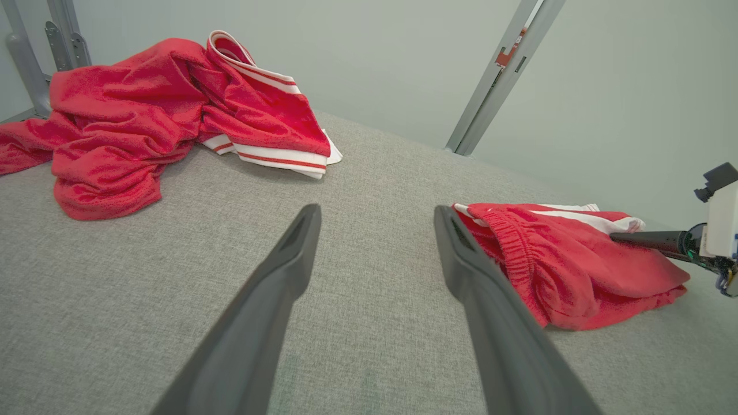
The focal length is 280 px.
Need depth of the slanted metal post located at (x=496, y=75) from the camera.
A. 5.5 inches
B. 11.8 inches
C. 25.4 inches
C.
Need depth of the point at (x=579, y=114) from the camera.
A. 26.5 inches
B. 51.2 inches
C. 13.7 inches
A.
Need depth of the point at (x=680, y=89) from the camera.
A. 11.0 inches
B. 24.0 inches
B.
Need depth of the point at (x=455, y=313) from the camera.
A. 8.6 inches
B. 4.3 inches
A.
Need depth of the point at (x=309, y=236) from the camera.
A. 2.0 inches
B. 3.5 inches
B.
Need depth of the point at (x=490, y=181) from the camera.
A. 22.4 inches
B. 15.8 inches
B.
